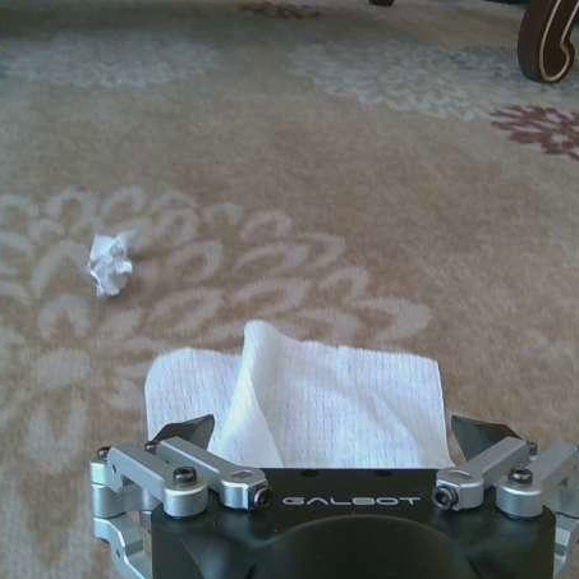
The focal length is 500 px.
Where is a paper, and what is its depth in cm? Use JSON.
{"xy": [304, 390], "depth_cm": 26.8}
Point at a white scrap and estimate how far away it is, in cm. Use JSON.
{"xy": [109, 265], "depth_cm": 32.1}
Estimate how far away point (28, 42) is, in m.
0.78
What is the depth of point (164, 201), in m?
0.43
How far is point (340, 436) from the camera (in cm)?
24.9
